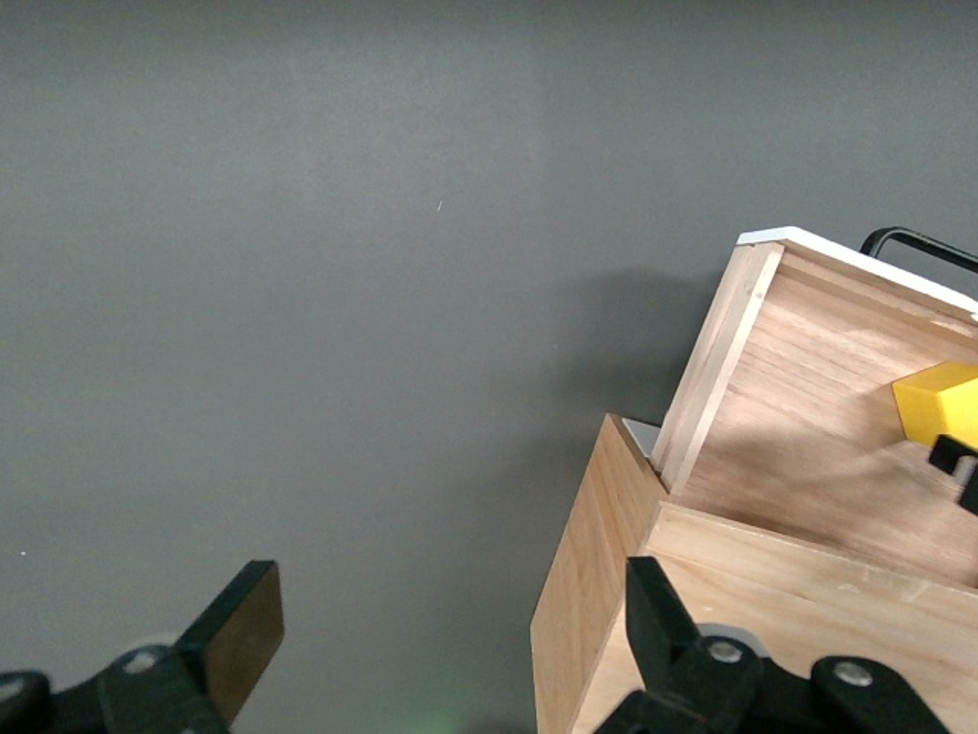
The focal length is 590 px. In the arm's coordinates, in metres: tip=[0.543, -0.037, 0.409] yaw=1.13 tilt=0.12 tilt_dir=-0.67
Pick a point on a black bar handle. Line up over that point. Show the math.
Black bar handle: at (942, 251)
Where the gripper would land: (495, 347)
Error right in the image ≈ 0.321 m
Error up in the image ≈ 0.087 m
Image right, in the arm's axes = (cos(yaw), sin(yaw)) = (cos(1.13), sin(1.13)) = (0.427, 0.904)
Image up, in the arm's axes = (-sin(yaw), cos(yaw)) = (-0.904, 0.427)
Move = error right × image right + error up × image up = 0.321 × (0.427, 0.904) + 0.087 × (-0.904, 0.427) = (0.058, 0.327) m
Goal = tip + move = (0.543, -0.037) + (0.058, 0.327) = (0.601, 0.290) m
Length of the move = √(0.058² + 0.327²) = 0.332 m
Lined up before moving (within 0.02 m)? 0.332 ≥ 0.02, so no
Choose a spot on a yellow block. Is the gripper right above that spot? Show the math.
Yellow block: at (939, 396)
Where the gripper would land: (495, 347)
Error right in the image ≈ 0.318 m
Error up in the image ≈ -0.013 m
Image right, in the arm's axes = (cos(yaw), sin(yaw)) = (cos(1.13), sin(1.13)) = (0.427, 0.904)
Image up, in the arm's axes = (-sin(yaw), cos(yaw)) = (-0.904, 0.427)
Move = error right × image right + error up × image up = 0.318 × (0.427, 0.904) + (-0.013) × (-0.904, 0.427) = (0.148, 0.282) m
Goal = tip + move = (0.543, -0.037) + (0.148, 0.282) = (0.691, 0.245) m
Length of the move = √(0.148² + 0.282²) = 0.318 m
Lined up (within 0.02 m)? 0.318 ≥ 0.02, so no
